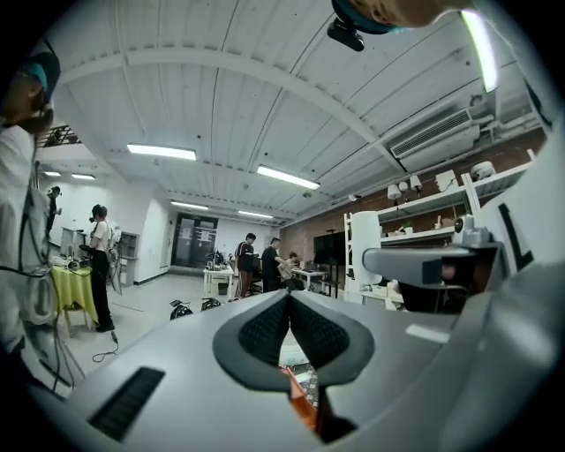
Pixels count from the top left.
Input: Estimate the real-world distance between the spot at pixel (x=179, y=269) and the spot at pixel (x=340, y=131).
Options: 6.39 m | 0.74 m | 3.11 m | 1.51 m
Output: 6.39 m
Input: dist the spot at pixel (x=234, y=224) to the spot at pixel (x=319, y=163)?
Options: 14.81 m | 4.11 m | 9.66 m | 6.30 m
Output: 4.11 m
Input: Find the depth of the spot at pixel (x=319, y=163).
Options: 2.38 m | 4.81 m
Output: 2.38 m
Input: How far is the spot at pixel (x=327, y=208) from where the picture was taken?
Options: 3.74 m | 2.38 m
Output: 3.74 m
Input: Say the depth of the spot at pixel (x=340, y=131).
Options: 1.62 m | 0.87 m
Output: 1.62 m
